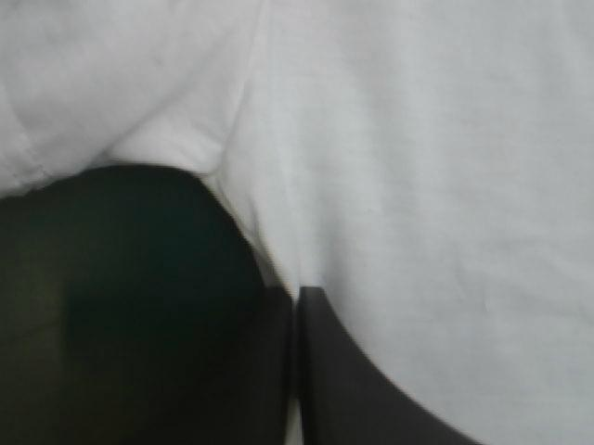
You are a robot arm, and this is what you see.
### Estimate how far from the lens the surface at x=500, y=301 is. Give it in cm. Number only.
13.3

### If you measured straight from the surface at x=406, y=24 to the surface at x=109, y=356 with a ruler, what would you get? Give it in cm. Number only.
12.2

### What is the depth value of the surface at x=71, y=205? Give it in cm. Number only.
11.9

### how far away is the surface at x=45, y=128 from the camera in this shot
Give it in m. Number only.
0.118

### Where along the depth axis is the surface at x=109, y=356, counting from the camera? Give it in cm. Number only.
11.9

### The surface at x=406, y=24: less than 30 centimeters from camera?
Yep

